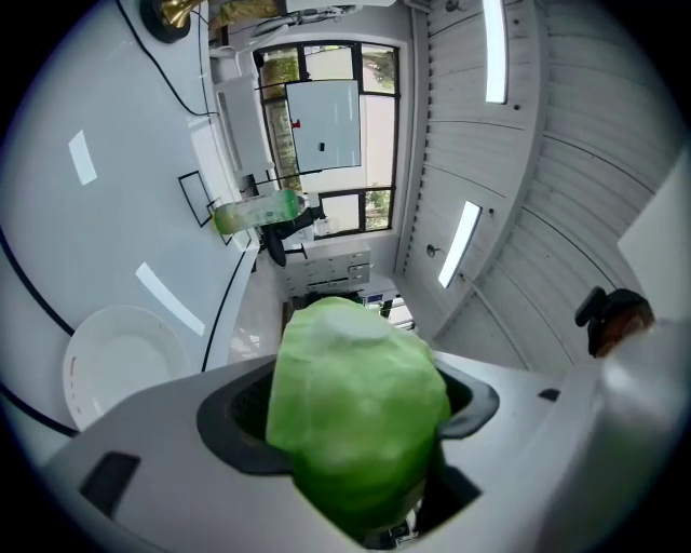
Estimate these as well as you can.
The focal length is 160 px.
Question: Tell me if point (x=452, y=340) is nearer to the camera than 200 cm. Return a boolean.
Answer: false

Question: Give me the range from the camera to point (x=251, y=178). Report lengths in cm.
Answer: The depth is 212.8 cm.

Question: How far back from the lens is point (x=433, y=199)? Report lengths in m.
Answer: It's roughly 2.378 m from the lens.

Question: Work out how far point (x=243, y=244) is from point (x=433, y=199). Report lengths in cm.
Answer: About 286.6 cm apart.

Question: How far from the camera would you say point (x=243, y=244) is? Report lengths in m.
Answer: About 0.399 m.

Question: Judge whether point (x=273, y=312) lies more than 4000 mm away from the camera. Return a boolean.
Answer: false

